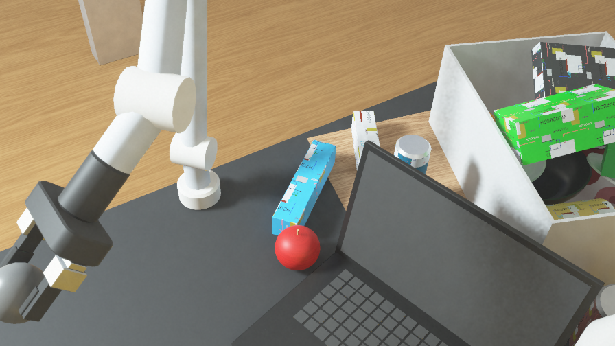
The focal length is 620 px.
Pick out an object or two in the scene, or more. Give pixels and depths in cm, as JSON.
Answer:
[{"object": "box", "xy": [305, 187], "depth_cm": 98.3}]

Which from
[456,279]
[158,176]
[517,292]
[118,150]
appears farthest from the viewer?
[158,176]

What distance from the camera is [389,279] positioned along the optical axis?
2.872ft

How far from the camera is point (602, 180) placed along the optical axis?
3.497 feet

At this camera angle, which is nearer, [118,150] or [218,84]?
[118,150]

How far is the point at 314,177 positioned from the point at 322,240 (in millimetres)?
105

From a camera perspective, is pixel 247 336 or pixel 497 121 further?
pixel 497 121

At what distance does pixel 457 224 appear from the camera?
0.763m

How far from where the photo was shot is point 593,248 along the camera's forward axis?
833 millimetres

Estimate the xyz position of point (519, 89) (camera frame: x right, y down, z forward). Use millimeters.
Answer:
(393, -155, 1148)

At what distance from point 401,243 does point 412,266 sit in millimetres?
34

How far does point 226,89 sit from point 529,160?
60.57 inches

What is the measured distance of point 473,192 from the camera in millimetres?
1003

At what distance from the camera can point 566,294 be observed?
0.696 metres

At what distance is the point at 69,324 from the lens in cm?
84.8

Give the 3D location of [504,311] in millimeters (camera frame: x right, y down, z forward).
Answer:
(242, 170, 762)

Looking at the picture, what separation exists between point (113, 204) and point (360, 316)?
46.91 inches

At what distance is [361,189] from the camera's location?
85.1 centimetres
